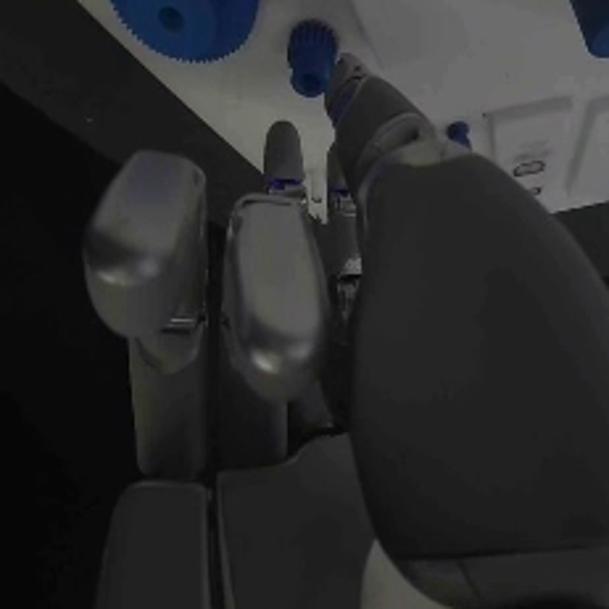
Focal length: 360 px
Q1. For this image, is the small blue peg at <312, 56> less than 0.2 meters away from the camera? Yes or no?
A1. yes

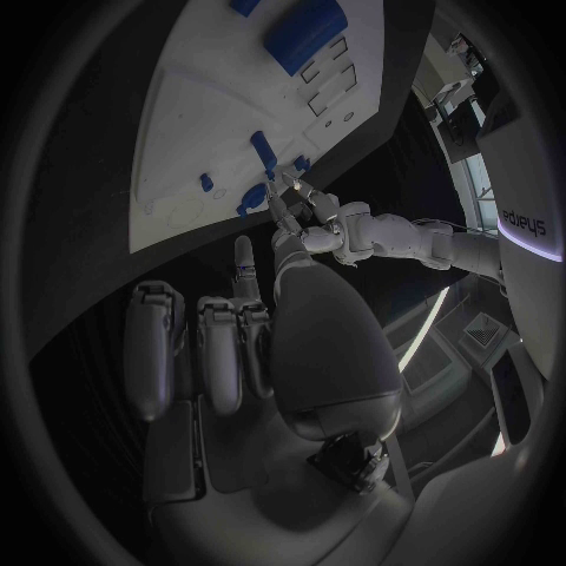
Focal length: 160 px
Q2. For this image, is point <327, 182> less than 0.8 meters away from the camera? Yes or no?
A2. yes

